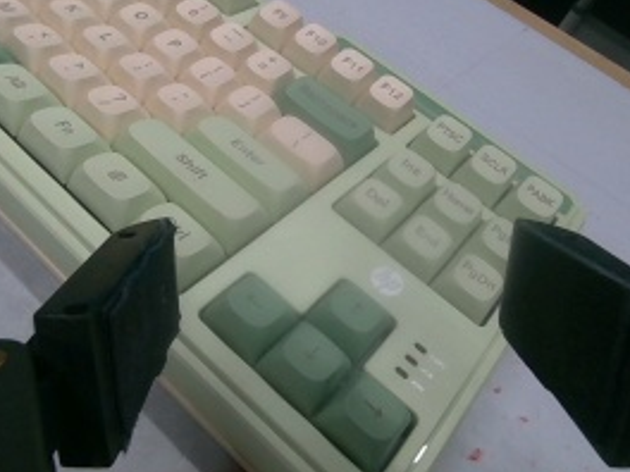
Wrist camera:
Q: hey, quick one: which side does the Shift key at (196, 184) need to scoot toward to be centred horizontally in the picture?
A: right
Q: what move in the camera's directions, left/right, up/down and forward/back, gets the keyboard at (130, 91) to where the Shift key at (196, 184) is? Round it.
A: 3 cm to the right / 3 cm down / 2 cm back
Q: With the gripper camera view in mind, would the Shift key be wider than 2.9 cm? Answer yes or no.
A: no
